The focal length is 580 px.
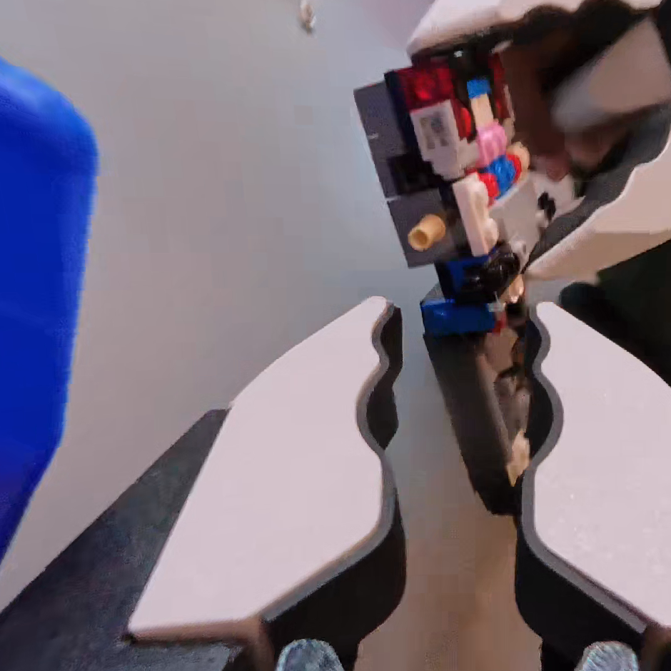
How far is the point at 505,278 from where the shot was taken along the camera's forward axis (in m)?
0.12

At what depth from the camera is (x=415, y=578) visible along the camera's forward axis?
18.4 cm

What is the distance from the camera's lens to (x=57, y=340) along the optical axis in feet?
0.27

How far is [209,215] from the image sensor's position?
225 mm

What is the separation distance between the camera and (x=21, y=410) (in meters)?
0.09

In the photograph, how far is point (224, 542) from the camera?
0.07m

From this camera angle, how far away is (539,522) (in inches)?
2.73

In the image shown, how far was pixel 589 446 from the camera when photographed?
79mm

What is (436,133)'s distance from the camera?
11.5 cm
